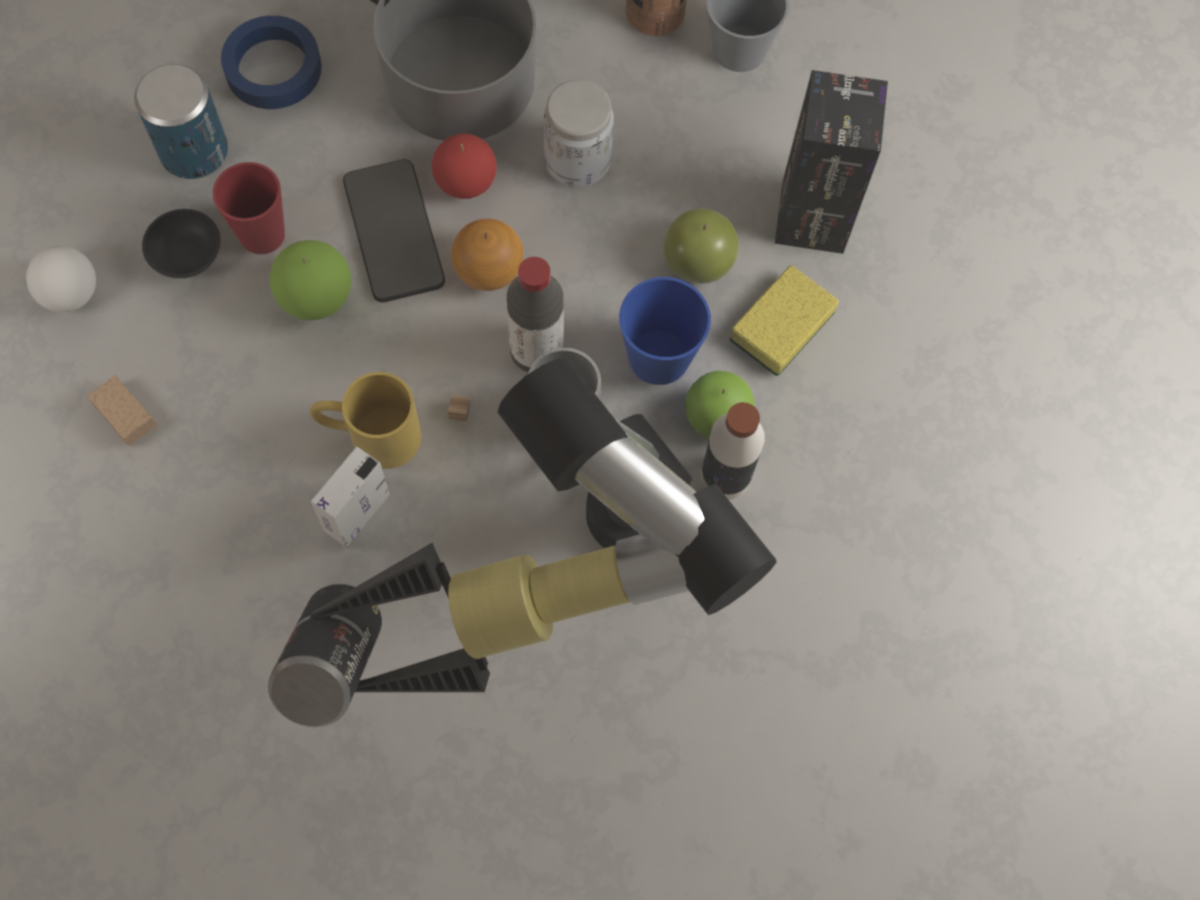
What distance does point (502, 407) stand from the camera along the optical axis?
3.754ft

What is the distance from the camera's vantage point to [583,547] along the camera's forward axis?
149.5cm

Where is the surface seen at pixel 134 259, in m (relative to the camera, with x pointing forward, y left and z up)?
(1.595, 0.486, 0.199)

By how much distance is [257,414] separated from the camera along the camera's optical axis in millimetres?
1536

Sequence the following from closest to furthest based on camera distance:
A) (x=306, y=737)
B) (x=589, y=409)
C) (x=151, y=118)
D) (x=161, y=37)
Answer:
(x=589, y=409) → (x=306, y=737) → (x=151, y=118) → (x=161, y=37)

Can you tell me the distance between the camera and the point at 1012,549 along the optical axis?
1506mm

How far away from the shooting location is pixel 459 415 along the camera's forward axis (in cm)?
152.8

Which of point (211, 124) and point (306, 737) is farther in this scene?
point (211, 124)

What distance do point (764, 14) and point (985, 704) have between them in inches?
30.79

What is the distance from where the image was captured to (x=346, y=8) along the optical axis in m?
1.715

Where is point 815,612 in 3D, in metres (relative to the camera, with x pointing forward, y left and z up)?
(1.478, -0.208, -0.157)

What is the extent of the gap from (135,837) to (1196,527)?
1058 millimetres

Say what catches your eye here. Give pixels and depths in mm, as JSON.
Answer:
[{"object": "ball", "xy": [61, 279], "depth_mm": 1516}, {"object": "cup", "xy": [663, 328], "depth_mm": 1573}]

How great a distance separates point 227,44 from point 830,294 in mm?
708

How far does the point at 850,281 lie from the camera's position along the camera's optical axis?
5.277 feet

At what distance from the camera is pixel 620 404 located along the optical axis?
5.087ft

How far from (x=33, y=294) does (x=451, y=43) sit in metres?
0.527

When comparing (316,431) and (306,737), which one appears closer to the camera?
(306,737)
